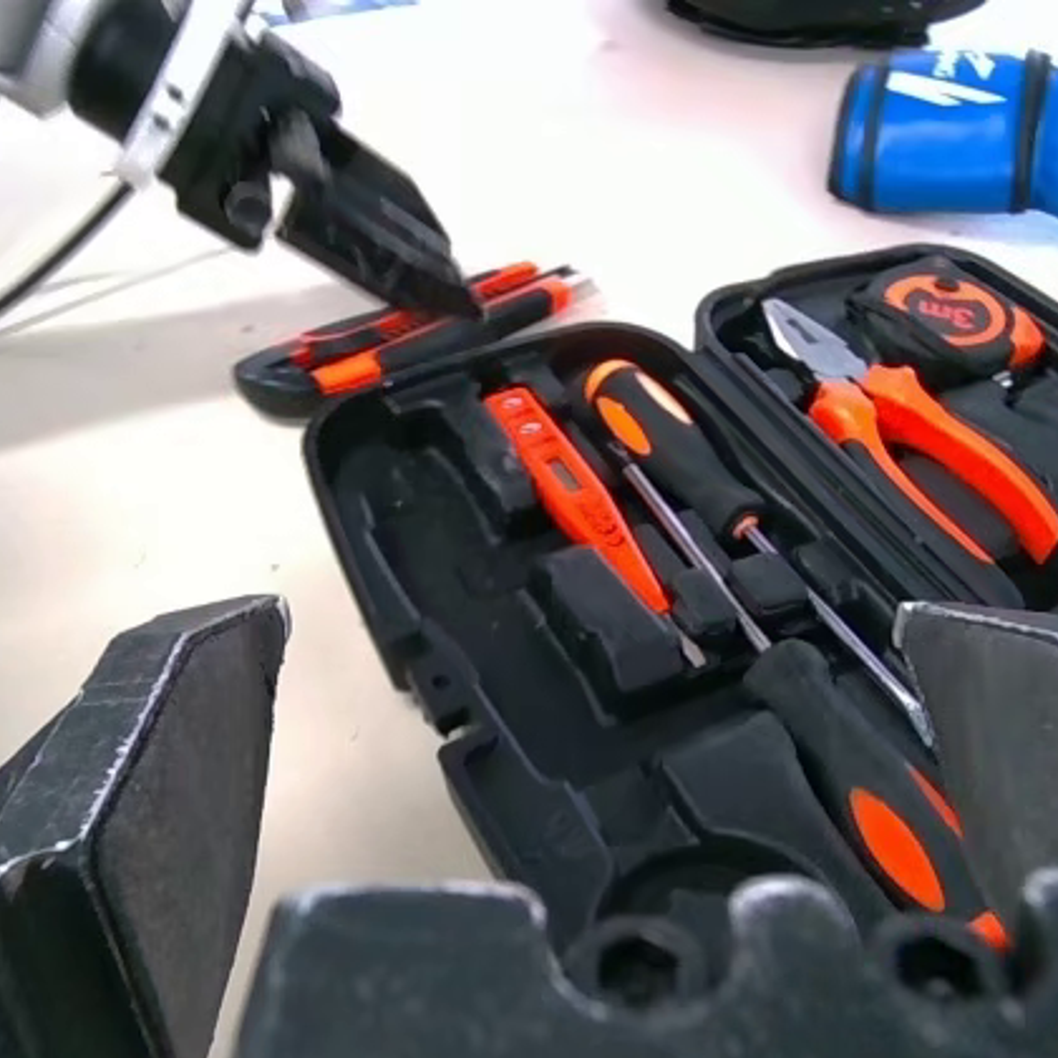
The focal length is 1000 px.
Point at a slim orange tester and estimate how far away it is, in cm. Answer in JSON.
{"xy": [568, 492], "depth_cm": 30.0}
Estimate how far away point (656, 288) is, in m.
0.413
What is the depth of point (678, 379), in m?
0.338
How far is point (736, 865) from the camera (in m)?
0.227
